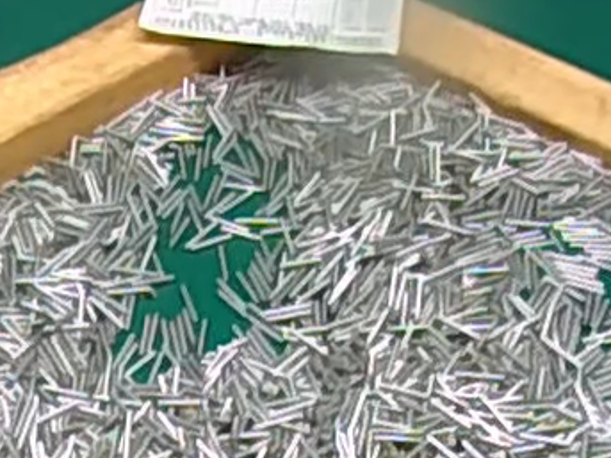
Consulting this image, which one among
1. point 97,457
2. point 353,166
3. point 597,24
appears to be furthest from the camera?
point 597,24

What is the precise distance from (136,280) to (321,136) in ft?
0.341

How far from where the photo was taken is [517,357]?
0.432 metres

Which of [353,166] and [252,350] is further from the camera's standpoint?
[353,166]

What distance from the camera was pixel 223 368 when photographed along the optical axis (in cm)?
42.9

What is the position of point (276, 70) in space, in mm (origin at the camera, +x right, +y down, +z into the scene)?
(-13, -70, 530)

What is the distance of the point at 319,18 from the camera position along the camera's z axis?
0.514 m

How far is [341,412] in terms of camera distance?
1.349 ft

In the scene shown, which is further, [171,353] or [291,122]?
[291,122]

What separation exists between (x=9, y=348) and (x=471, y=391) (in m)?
0.167

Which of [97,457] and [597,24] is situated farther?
[597,24]

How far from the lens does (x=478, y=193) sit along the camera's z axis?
483 millimetres

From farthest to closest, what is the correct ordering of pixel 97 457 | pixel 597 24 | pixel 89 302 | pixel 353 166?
1. pixel 597 24
2. pixel 353 166
3. pixel 89 302
4. pixel 97 457

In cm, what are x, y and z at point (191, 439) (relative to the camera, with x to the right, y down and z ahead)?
(-3.9, 7.3, 40.6)

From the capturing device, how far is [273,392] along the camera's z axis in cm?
41.7

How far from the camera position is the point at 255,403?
41.4 cm

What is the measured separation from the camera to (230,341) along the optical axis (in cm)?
43.9

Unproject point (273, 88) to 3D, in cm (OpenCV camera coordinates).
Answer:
(-1.4, -6.1, 52.3)

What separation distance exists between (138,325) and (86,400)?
4.0cm

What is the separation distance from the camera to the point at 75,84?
49.4 cm

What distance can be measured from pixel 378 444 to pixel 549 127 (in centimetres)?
17.0

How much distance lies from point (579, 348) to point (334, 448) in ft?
0.336

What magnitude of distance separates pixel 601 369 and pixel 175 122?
0.658 feet
